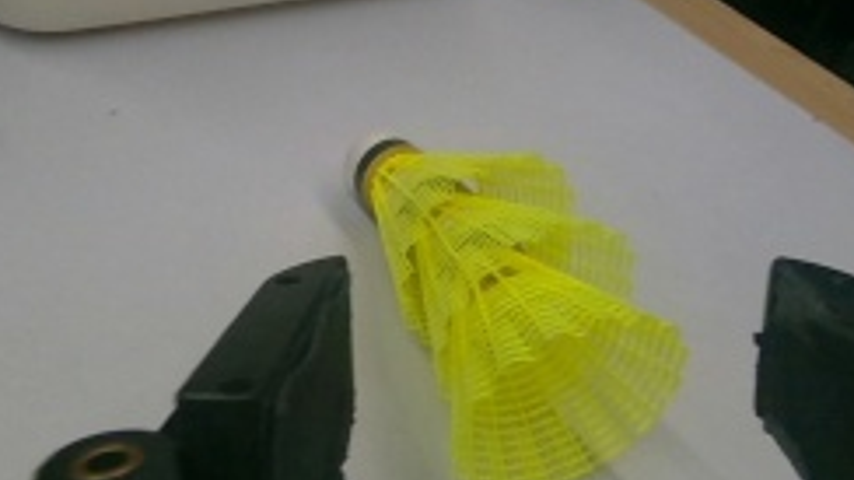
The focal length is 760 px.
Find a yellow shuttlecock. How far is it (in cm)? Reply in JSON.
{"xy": [495, 324], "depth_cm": 18.2}
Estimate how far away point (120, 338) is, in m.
0.21
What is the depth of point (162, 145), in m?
0.27
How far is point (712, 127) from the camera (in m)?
0.35
